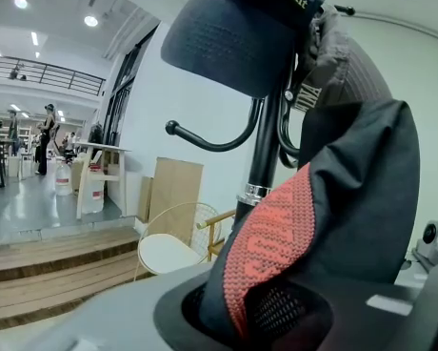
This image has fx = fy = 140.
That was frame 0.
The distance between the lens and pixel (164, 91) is 1.539m.
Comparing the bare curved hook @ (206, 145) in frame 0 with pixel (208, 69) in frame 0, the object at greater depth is the bare curved hook @ (206, 145) in frame 0.
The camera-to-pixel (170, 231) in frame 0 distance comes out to 1.239m.
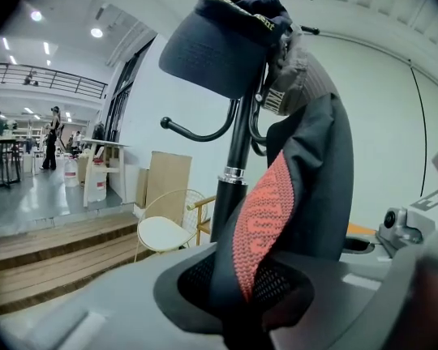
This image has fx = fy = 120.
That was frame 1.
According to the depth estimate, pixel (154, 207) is 1.319m from the camera.
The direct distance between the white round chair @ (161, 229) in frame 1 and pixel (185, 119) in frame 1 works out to 0.991m.
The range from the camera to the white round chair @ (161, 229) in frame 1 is 0.814m.
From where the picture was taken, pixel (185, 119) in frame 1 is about 1.141m away.
